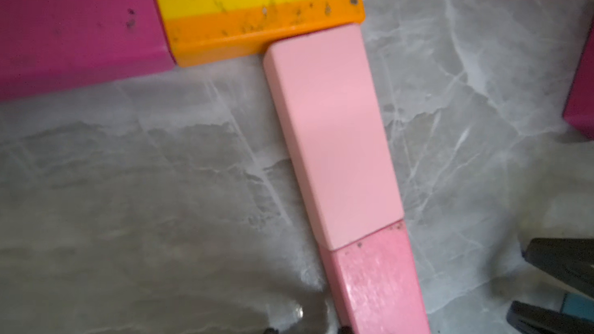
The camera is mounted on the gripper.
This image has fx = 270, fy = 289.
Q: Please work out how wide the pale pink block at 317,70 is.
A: ~0.031 m
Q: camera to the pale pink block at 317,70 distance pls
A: ~0.080 m
